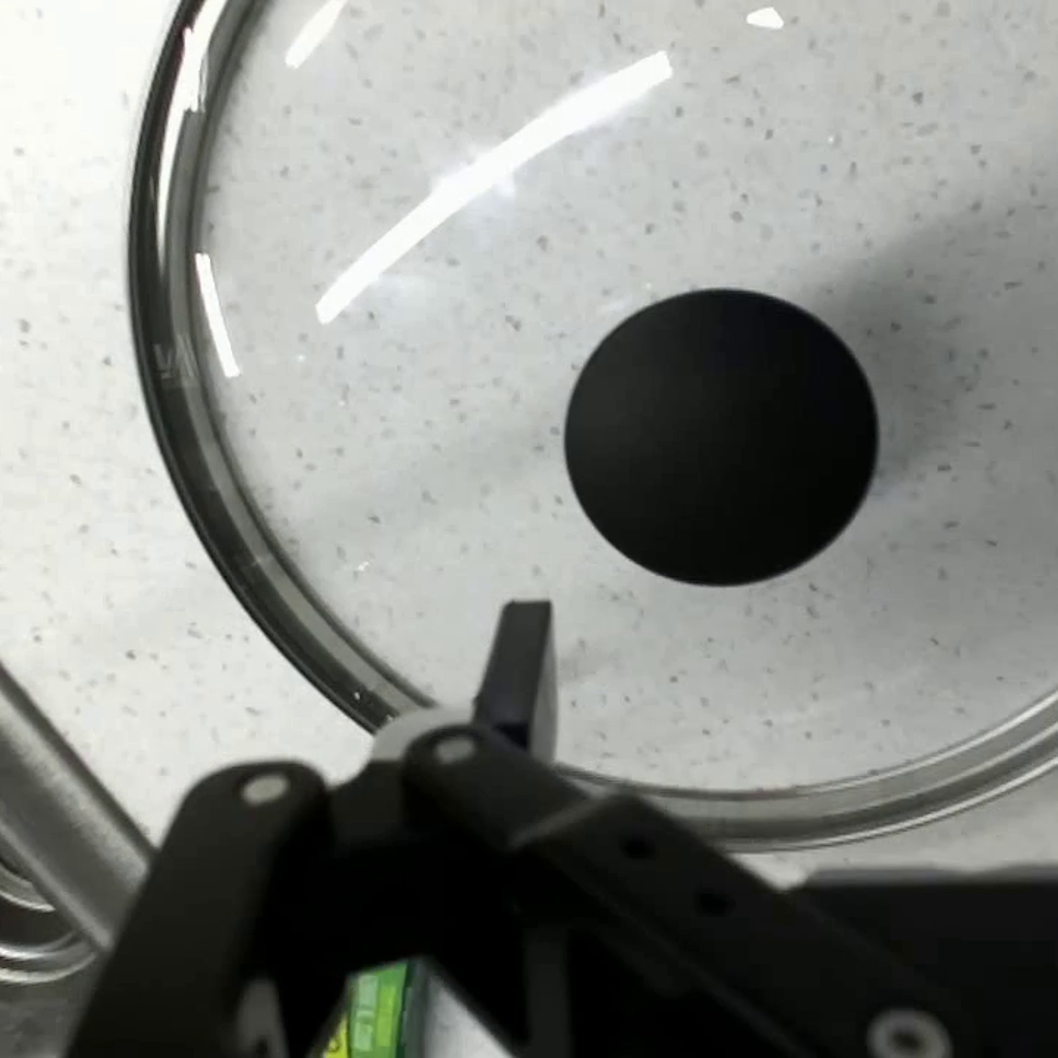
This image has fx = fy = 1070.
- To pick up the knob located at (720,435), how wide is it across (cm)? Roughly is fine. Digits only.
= 6
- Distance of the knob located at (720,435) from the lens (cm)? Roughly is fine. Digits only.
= 20
